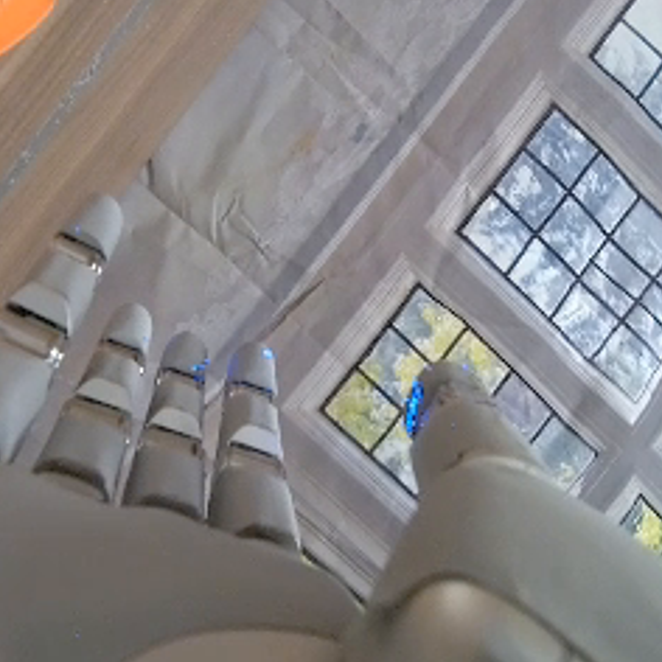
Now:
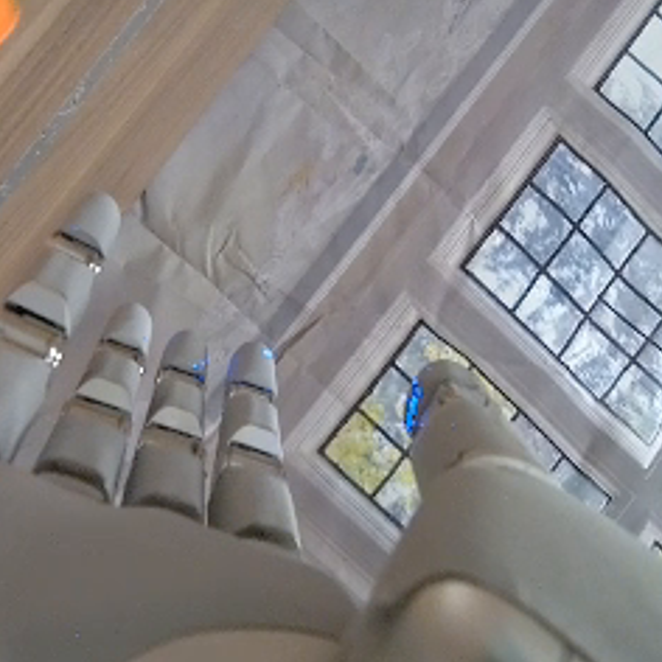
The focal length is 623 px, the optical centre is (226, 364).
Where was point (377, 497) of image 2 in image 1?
[375, 453]
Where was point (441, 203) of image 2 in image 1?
[438, 170]
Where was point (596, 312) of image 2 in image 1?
[587, 275]
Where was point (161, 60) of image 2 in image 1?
[170, 31]
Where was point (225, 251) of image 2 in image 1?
[230, 217]
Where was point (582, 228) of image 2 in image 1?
[574, 193]
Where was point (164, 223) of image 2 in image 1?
[170, 189]
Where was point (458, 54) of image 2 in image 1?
[456, 23]
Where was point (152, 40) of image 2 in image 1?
[163, 12]
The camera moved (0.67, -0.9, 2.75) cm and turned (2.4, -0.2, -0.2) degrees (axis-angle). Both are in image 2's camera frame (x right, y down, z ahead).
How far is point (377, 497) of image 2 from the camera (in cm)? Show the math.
In image 1: (375, 453)
Lens distortion: small, but non-square pixels can throw off triangulation
Estimated depth ≈ 61.8 cm
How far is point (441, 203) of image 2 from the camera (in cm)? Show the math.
In image 1: (438, 170)
Lens distortion: small, but non-square pixels can throw off triangulation
Estimated depth ≈ 63.2 cm
